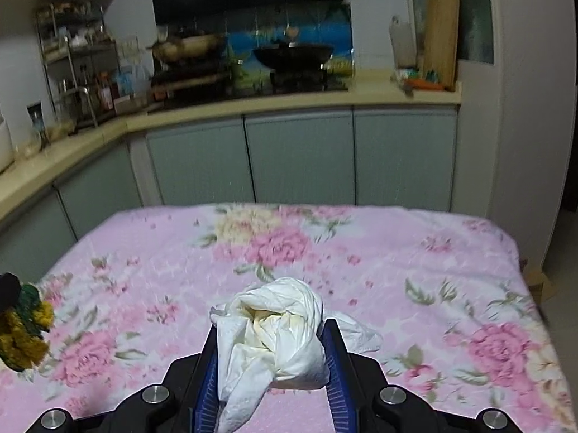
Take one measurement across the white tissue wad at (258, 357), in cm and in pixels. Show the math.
True size ≈ 3.2 cm
Edges: (218, 359), (324, 356)
Size in pixels = √((324 − 218)² + (359 − 356)²) = 106 px
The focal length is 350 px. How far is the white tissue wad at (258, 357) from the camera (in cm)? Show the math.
Distance = focal length × true size ÷ size in pixels = 350 × 3.2 ÷ 106 = 10.6 cm
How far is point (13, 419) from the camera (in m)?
0.237
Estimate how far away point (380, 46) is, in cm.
136.4
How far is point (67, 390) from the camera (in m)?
0.272
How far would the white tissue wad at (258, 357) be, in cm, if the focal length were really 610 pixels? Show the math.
Distance = focal length × true size ÷ size in pixels = 610 × 3.2 ÷ 106 = 18.4 cm
